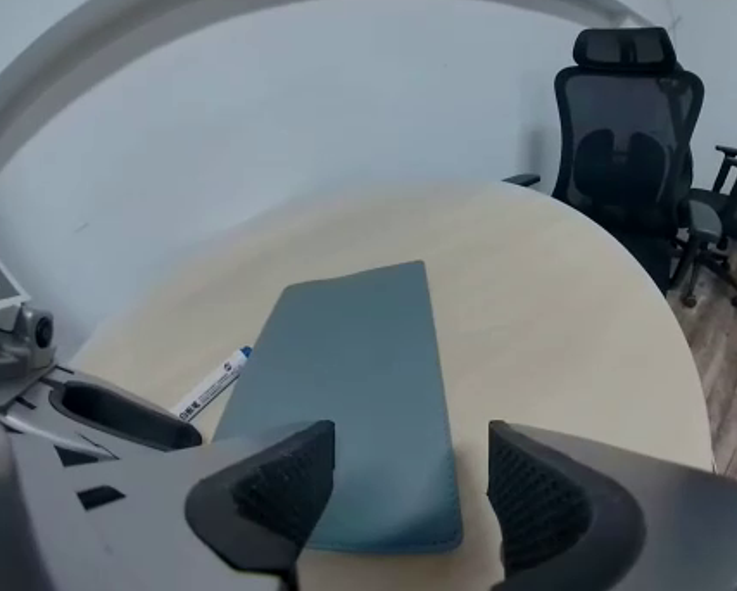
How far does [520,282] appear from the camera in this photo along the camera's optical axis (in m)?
0.20

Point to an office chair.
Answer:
[632,135]

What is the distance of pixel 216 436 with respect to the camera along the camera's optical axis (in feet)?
0.50

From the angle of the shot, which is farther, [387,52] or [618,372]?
[387,52]

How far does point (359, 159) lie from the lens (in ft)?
2.63

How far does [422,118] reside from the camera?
0.79 meters

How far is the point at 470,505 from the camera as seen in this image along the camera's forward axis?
0.316 ft

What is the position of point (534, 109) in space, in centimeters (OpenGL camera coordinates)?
(73.1, 86.2, -89.2)

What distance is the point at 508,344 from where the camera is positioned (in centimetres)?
16.1

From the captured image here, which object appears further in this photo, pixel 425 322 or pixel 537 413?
pixel 425 322

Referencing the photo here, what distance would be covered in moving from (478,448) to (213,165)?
0.88 m

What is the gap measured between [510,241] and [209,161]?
80.8cm

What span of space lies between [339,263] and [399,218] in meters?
0.13

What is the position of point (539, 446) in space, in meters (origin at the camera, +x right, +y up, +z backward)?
(0.047, -0.044, -0.058)

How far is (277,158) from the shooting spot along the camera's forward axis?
2.366ft

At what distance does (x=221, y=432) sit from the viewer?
15.0 cm

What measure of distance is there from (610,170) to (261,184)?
3.943ft
